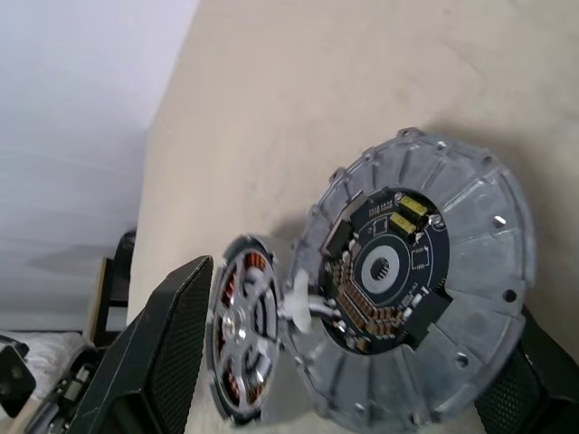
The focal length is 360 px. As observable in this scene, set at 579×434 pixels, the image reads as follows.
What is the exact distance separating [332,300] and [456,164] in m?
0.055

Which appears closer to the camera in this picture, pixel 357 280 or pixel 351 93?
pixel 357 280

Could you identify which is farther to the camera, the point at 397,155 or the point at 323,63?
the point at 323,63

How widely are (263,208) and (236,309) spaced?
8.4 cm

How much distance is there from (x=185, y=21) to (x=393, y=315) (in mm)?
647

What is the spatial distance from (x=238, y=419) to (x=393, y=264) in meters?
0.095

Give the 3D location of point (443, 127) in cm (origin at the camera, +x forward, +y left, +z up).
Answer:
(12.6, -5.7, 3.2)

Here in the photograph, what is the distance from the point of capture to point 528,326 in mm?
73

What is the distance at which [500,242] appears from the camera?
0.243 feet

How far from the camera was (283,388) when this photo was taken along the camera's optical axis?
0.140m

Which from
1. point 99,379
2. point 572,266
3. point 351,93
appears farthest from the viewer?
point 351,93

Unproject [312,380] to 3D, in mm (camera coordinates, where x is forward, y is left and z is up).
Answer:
(96, -8, -44)

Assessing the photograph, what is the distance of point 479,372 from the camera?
0.070 meters

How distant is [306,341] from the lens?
0.361 feet

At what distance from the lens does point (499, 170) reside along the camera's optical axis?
7.8 cm

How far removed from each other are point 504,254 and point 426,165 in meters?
0.032

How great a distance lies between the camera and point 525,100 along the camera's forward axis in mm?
103

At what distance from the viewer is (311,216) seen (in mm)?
131

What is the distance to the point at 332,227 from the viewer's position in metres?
0.124

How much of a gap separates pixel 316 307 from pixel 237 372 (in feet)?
0.208

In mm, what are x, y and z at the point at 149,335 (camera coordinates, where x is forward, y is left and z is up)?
(69, 26, -23)

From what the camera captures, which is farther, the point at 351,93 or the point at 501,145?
the point at 351,93

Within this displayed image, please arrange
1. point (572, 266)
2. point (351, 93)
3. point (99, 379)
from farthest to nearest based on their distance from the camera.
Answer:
point (351, 93), point (572, 266), point (99, 379)
